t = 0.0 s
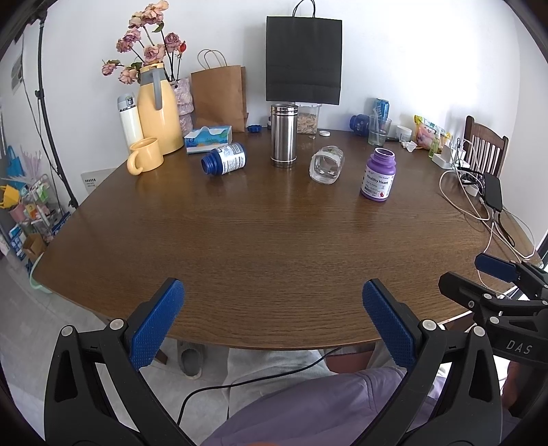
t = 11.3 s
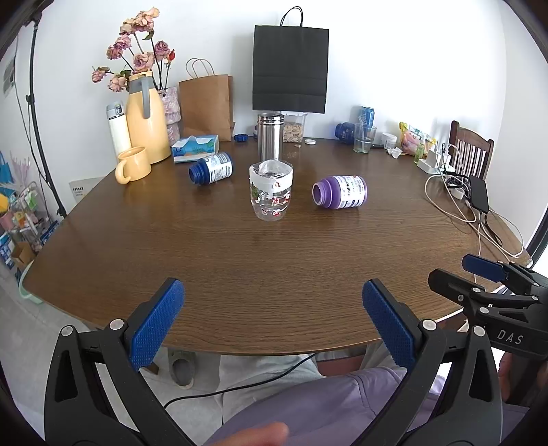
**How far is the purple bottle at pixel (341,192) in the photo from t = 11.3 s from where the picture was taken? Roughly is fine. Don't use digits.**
thirty-seven centimetres

